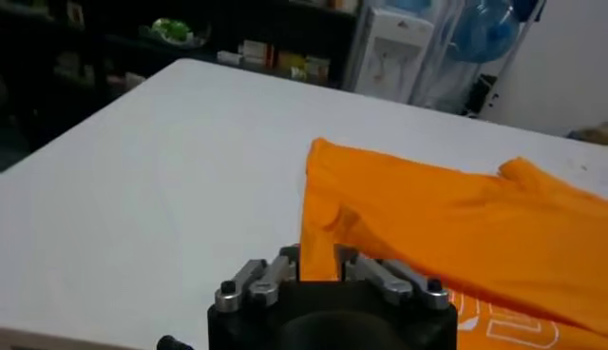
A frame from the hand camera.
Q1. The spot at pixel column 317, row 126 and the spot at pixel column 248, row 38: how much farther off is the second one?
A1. 134.7 centimetres

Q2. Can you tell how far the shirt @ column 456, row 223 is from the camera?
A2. 38.7 centimetres

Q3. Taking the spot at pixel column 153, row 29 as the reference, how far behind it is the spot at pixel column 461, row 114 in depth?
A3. 28.1 centimetres

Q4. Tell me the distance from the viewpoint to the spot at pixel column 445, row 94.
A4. 198.7 centimetres

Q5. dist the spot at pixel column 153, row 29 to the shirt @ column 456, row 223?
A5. 184.2 centimetres

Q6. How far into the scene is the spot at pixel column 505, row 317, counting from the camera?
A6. 28.2 centimetres

